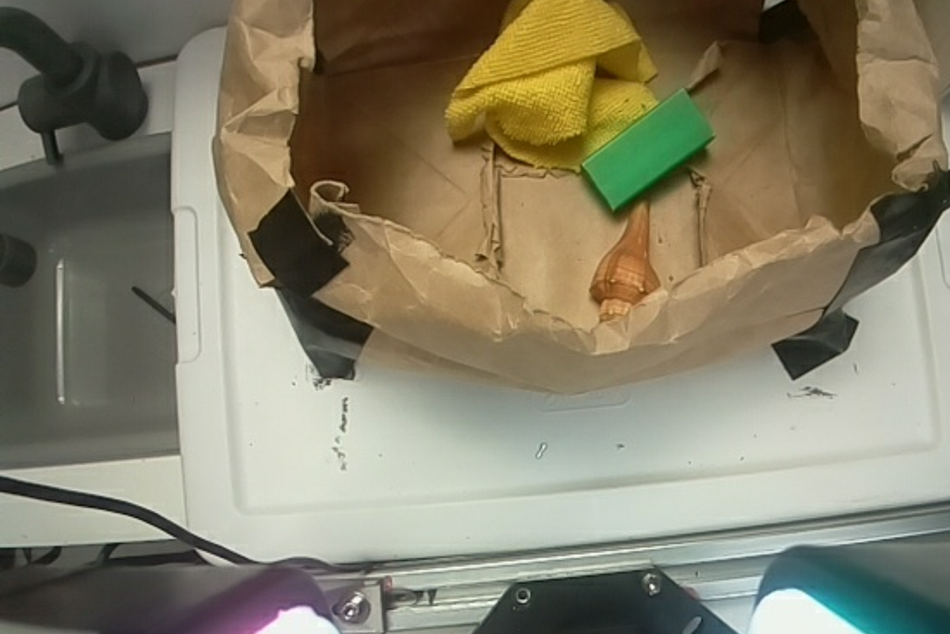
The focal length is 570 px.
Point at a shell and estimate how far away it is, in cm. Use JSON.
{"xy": [626, 265], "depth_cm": 26.5}
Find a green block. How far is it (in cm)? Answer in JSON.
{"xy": [646, 149], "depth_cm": 27.4}
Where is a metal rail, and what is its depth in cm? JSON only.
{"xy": [691, 557], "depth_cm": 27.5}
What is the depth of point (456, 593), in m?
0.278
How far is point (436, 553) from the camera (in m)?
0.280
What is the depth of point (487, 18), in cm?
28.1
